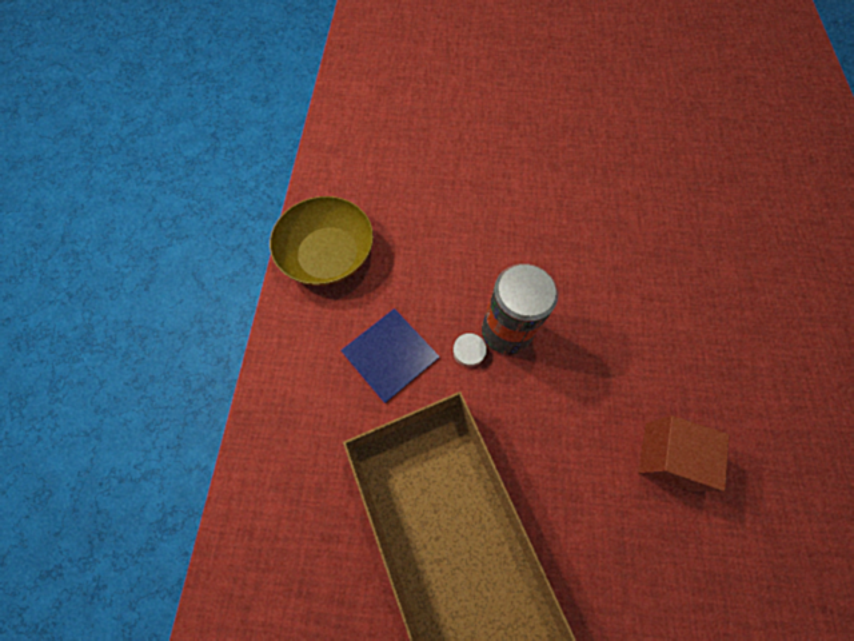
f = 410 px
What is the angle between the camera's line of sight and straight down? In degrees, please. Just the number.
22
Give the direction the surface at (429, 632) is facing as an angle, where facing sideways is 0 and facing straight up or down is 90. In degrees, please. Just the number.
90
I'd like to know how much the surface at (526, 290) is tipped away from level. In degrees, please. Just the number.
0
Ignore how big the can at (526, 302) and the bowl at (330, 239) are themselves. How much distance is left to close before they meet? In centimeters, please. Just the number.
17
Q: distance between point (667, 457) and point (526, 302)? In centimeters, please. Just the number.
21
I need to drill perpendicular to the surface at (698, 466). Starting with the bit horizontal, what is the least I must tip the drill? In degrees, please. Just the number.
90
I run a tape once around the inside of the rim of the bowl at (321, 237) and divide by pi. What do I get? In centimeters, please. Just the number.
13
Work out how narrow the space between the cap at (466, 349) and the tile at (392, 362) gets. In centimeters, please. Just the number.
2
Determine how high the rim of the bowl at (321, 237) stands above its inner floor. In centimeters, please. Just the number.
4
